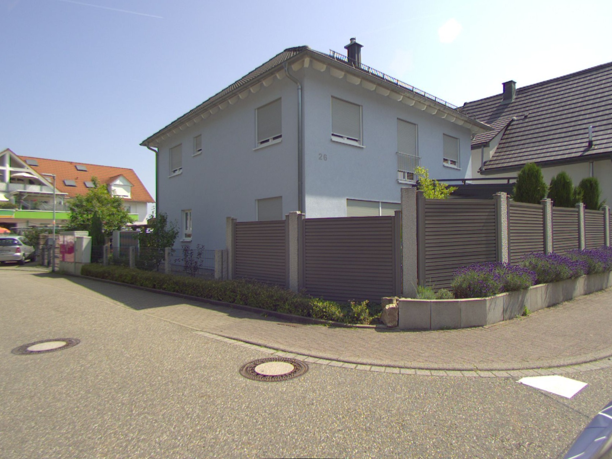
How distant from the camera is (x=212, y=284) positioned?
8.70 m

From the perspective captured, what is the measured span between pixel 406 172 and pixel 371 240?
758cm

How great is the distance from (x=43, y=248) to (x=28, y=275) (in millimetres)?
5778

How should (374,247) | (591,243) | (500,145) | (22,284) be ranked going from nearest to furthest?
(374,247) → (591,243) → (22,284) → (500,145)

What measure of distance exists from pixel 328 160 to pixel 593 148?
12.7 m

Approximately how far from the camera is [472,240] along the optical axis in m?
7.17

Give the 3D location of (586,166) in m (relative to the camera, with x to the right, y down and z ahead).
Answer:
(12.36, -2.68, 16.73)

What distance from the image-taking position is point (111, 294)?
399 inches

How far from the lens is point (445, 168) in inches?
607

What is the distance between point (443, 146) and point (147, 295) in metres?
12.1

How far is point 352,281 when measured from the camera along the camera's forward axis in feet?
23.3

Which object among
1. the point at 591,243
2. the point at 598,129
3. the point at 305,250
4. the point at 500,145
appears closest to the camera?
the point at 305,250

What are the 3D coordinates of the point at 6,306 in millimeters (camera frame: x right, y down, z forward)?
(-6301, 1568, 7999)

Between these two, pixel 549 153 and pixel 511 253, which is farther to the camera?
pixel 549 153

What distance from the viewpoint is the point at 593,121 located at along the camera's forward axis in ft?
57.5

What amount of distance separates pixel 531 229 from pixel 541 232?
45cm

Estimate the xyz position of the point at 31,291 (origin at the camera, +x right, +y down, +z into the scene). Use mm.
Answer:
(-7501, 1637, 10398)

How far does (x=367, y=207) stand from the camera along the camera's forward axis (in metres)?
12.2

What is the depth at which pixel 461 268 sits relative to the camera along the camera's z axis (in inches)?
261

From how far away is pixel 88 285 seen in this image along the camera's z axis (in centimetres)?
1196

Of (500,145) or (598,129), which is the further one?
(500,145)

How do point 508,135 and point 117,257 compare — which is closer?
point 117,257

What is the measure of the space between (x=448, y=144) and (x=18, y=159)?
161ft
